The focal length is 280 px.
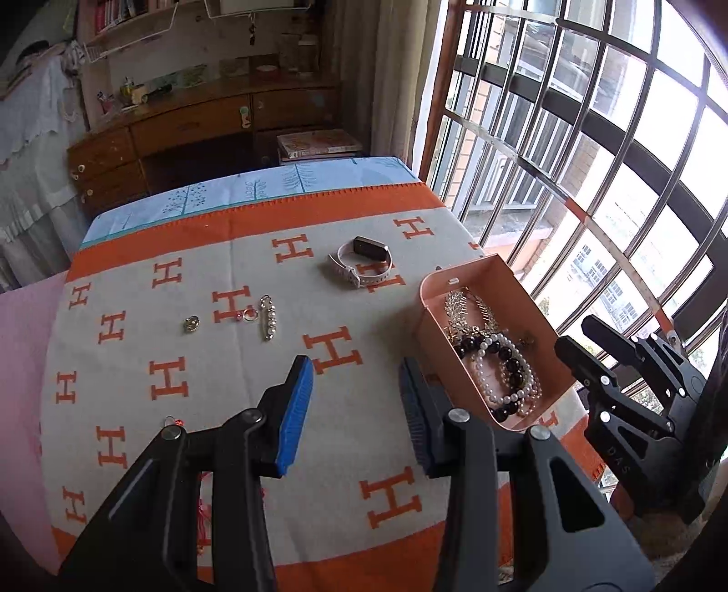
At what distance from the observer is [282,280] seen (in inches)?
12.41

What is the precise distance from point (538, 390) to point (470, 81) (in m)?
0.870

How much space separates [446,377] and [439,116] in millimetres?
872

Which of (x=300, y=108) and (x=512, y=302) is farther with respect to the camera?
(x=300, y=108)

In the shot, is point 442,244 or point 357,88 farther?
point 357,88

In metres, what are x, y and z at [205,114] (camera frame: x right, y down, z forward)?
(-0.557, -0.631, 0.773)

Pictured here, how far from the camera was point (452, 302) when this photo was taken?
0.970ft

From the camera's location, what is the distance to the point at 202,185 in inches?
17.50

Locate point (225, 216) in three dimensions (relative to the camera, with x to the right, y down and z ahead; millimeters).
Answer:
(-199, -105, 382)

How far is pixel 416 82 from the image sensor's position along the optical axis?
53.2cm

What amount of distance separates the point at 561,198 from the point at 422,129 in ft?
1.353

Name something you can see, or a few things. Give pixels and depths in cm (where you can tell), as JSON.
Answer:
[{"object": "pearl bar brooch", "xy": [269, 316], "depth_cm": 27.8}, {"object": "white smartwatch", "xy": [361, 264]}, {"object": "orange-and-cream blanket", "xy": [235, 391], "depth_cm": 22.8}]

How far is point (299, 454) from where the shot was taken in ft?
0.656

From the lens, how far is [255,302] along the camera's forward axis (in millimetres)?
293

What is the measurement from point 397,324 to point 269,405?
0.714 feet

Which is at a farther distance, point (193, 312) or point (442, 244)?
point (442, 244)

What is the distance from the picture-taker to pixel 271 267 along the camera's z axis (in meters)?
0.326

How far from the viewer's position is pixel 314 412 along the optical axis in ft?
0.740
